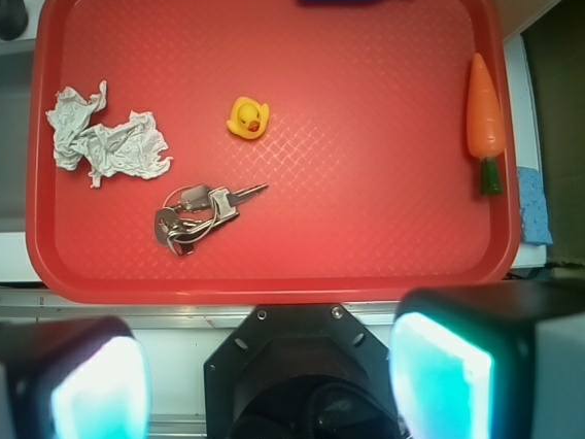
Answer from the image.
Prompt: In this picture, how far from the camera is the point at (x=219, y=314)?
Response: Close to 10.8 inches.

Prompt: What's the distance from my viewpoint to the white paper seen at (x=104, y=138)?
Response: Somewhere near 9.9 inches.

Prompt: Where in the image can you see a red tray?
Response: (x=372, y=256)

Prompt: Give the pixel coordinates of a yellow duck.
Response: (x=248, y=117)

